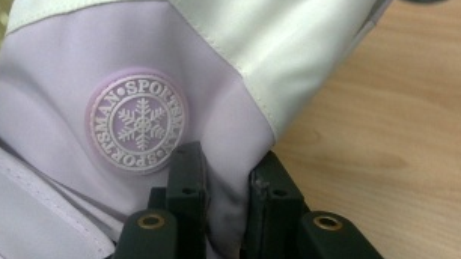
**Question:** How wide is the round snowflake badge at pixel x=136, y=124, for grasping purposes? [cm]
**Answer:** 2.5 cm

**Question:** Quick check: how far is the round snowflake badge at pixel x=136, y=124 from the glove at pixel x=207, y=21? [cm]
**Answer:** 3.1 cm

**Question:** How far is the round snowflake badge at pixel x=136, y=124 from me, looking through this camera? [cm]
**Answer:** 8.3 cm

